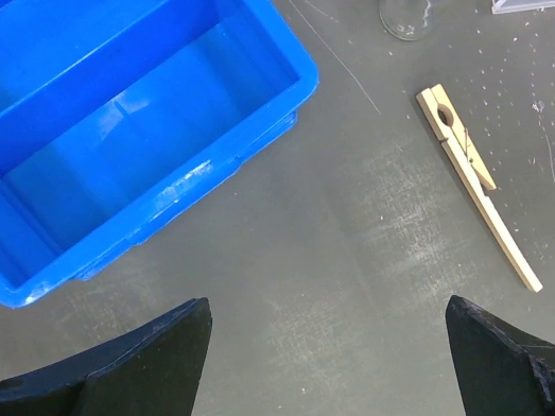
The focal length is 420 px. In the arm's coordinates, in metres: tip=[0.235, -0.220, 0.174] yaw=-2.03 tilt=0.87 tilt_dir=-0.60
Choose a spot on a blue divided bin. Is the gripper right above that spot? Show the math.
Blue divided bin: at (121, 106)
Going straight down, the gripper lands at: (294, 279)
Gap right in the image ≈ -0.116 m
Gap up in the image ≈ 0.120 m
Image right, in the arm's axes = (cos(yaw), sin(yaw)) = (cos(-2.03), sin(-2.03)) = (-0.443, -0.896)
Image up, in the arm's axes = (-sin(yaw), cos(yaw)) = (0.896, -0.443)
Move = gap right * image right + gap up * image up = -0.116 * (-0.443, -0.896) + 0.120 * (0.896, -0.443) = (0.159, 0.051) m
Goal = tip + move = (0.235, -0.220) + (0.159, 0.051) = (0.394, -0.169) m
Distance to move = sqrt(0.159^2 + 0.051^2) = 0.167 m
Lined up (within 0.02 m)? 0.167 >= 0.02, so no
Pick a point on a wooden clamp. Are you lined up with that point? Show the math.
Wooden clamp: at (437, 106)
Going straight down, the gripper lands at: (294, 279)
Gap right in the image ≈ 0.105 m
Gap up in the image ≈ 0.127 m
Image right, in the arm's axes = (cos(yaw), sin(yaw)) = (cos(-2.03), sin(-2.03)) = (-0.443, -0.896)
Image up, in the arm's axes = (-sin(yaw), cos(yaw)) = (0.896, -0.443)
Move = gap right * image right + gap up * image up = 0.105 * (-0.443, -0.896) + 0.127 * (0.896, -0.443) = (0.067, -0.150) m
Goal = tip + move = (0.235, -0.220) + (0.067, -0.150) = (0.302, -0.370) m
Distance to move = sqrt(0.067^2 + (-0.150)^2) = 0.164 m
Lined up (within 0.02 m)? 0.164 >= 0.02, so no
